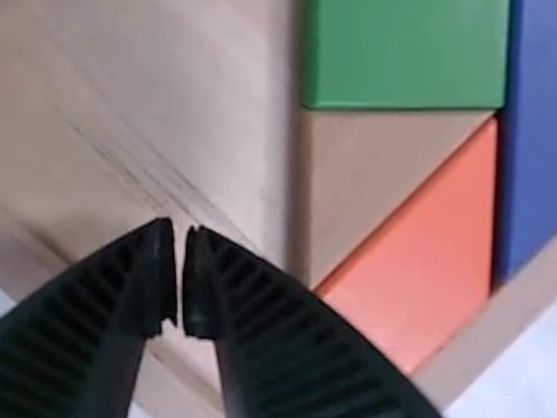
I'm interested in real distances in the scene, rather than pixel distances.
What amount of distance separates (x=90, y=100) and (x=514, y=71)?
7.6 cm

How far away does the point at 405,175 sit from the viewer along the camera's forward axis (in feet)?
0.43

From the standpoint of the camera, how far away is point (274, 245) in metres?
0.14

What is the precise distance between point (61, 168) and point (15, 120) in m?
0.01

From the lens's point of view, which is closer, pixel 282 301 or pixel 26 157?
pixel 282 301

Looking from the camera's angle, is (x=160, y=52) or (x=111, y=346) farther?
(x=160, y=52)

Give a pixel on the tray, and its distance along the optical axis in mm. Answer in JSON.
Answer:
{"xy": [114, 42], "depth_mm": 125}

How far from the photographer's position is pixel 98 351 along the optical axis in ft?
0.31

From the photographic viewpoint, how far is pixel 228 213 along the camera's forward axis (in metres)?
0.14

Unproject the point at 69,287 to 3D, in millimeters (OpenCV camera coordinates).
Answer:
(-31, 12, 105)

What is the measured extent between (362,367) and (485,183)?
5.4 cm

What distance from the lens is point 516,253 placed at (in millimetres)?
139

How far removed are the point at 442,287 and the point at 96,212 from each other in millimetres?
65

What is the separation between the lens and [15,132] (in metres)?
0.13

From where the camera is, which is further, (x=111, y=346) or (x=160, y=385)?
(x=160, y=385)

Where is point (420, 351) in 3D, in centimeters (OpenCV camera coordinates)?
(2.6, 2.6, 14.0)

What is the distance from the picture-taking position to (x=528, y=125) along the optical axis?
0.13 metres

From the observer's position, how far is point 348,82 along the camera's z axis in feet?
0.41
